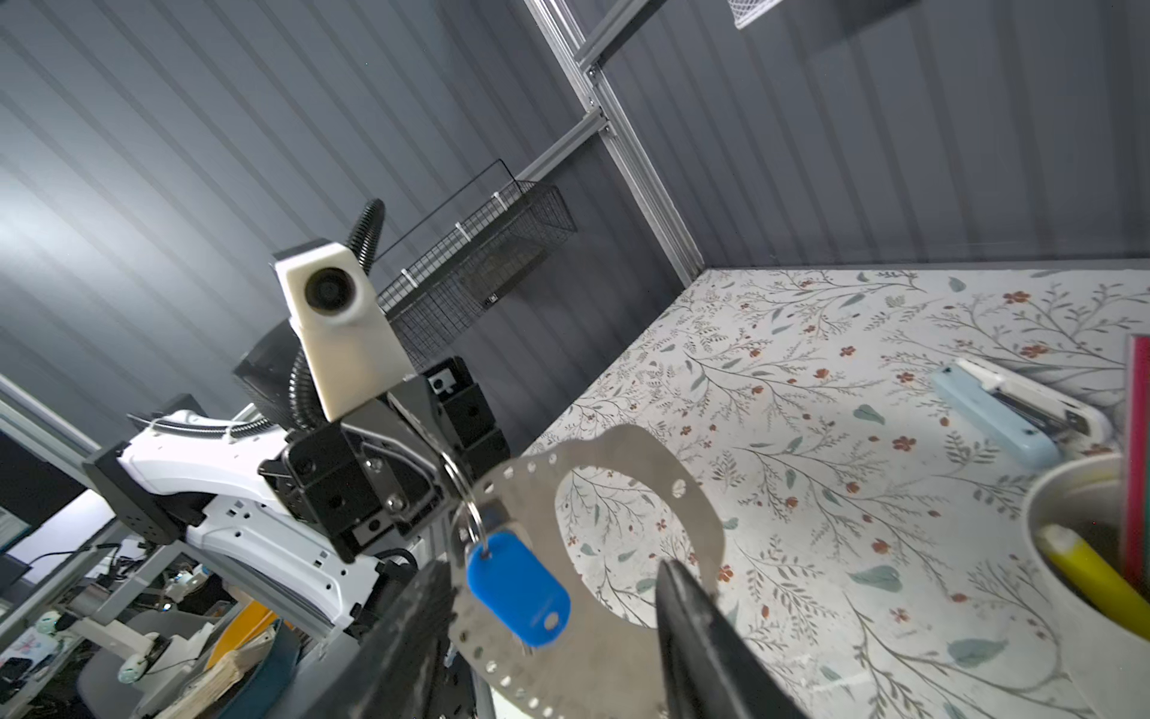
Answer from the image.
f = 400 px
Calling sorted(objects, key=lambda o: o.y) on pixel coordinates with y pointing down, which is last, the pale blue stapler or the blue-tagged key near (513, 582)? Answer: the blue-tagged key
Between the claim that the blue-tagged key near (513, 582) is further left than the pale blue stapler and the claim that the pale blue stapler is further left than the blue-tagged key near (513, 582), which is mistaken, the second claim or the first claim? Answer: the second claim
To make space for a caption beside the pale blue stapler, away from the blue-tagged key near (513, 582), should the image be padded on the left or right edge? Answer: right
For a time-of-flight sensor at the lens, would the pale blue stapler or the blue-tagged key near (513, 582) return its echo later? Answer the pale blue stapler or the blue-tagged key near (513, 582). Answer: the pale blue stapler
